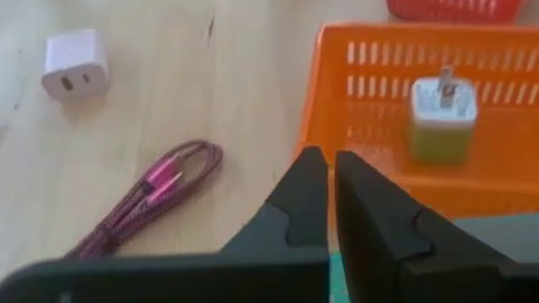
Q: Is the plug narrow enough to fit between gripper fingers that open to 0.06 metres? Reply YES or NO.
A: YES
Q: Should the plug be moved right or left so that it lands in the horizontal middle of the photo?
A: left
